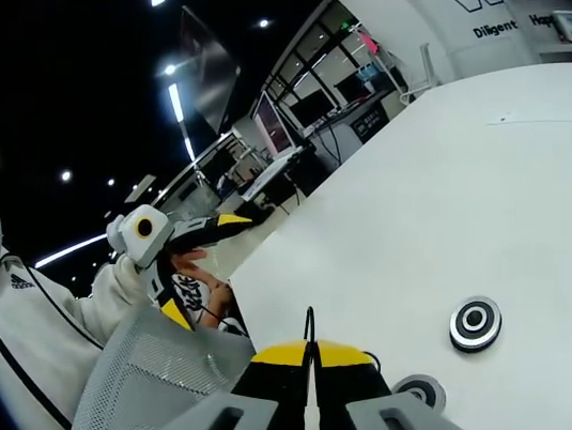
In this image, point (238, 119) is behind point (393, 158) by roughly 4.9 m.
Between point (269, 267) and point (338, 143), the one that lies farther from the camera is point (338, 143).
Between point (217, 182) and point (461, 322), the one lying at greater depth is point (217, 182).
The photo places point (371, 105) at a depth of 2.0 m.
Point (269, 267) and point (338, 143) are 2.0 m apart.
